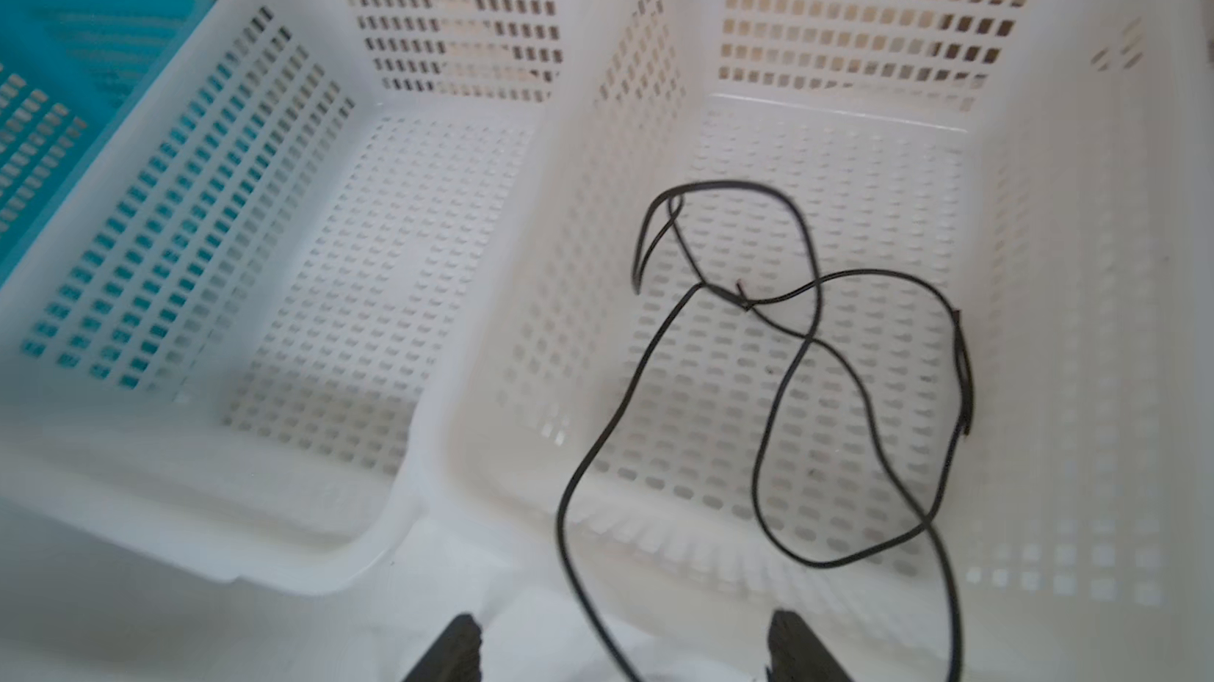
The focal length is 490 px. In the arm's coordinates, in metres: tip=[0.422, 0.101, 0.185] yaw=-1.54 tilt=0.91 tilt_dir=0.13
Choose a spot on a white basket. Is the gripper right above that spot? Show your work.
White basket: pixel (178, 393)
Where the gripper would land: (645, 628)
Error right in the picture ≈ -0.298 m
Error up in the picture ≈ 0.122 m
Picture right, in the arm's axes = (cos(yaw), sin(yaw)) = (cos(-1.54), sin(-1.54)) = (0.031, -1.000)
Picture up, in the arm's axes = (-sin(yaw), cos(yaw)) = (1.000, 0.031)
Move = error right × picture right + error up × picture up = -0.298 × (0.031, -1.000) + 0.122 × (1.000, 0.031) = (0.113, 0.302) m
Goal = tip + move = (0.422, 0.101) + (0.113, 0.302) = (0.535, 0.403) m
Distance to move = √(0.113² + 0.302²) = 0.322 m
Lined up (within 0.02 m)? 0.322 ≥ 0.02, so no
